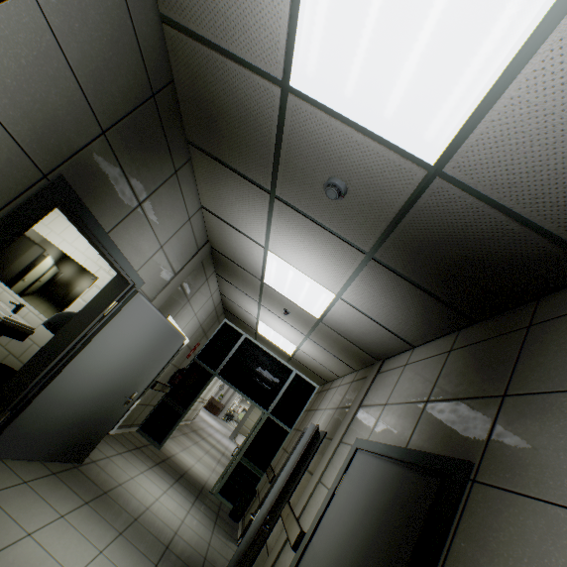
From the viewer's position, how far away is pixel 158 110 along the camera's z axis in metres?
2.48

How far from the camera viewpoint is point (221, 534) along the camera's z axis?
5.23 m

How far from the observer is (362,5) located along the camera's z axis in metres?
1.37

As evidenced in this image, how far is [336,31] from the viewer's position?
1.51 metres

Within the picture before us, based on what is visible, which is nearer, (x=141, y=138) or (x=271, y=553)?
(x=141, y=138)

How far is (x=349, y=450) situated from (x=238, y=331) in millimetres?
5414

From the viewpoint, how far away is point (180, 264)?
4.35m

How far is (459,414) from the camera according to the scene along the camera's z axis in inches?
80.1

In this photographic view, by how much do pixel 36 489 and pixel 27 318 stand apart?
209cm

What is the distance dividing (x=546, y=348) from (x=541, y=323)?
220 millimetres

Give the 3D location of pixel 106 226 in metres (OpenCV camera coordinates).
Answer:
(-1.53, -0.49, 2.72)

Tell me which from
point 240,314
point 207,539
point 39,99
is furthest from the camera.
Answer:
point 240,314

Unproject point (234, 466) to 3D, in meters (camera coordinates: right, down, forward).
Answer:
(-1.12, 4.15, 7.16)

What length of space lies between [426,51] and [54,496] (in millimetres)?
4643

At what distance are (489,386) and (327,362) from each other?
4.08 metres

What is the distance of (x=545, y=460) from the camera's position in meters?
1.32

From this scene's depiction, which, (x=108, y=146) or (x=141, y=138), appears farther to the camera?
(x=141, y=138)

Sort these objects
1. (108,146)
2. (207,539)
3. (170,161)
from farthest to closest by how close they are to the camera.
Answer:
1. (207,539)
2. (170,161)
3. (108,146)

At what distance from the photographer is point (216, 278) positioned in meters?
5.96

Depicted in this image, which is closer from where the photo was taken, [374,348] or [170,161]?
[170,161]

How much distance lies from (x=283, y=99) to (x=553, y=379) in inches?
83.1

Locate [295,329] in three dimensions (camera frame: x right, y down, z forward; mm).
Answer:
(209, 798, 5503)

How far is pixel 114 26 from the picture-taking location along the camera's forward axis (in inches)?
72.5
